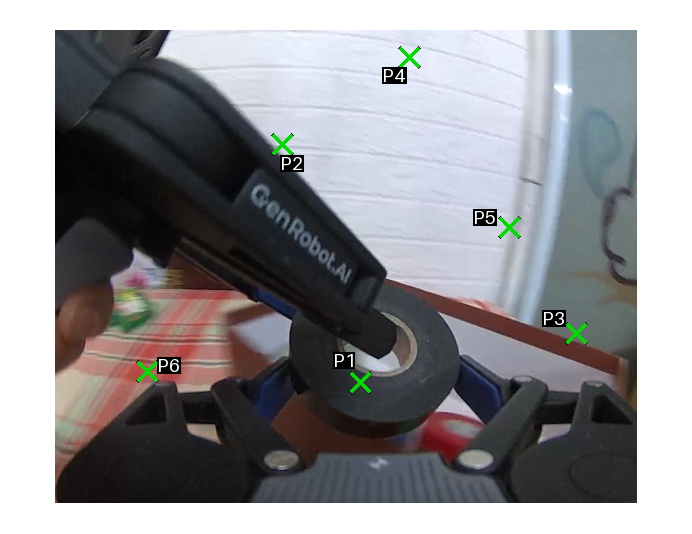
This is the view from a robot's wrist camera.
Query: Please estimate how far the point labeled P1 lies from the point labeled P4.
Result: Around 23 in.
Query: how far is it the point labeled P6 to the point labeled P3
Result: Around 35 in.
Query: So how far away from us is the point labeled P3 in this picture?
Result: Around 26 in.
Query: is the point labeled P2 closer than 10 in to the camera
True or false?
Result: False.
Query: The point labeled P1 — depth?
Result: Around 4 in.
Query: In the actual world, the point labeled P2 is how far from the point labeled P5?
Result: Around 18 in.
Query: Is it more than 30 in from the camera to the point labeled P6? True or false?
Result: False.
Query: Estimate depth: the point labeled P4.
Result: Around 19 in.
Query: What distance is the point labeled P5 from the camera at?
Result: Around 23 in.
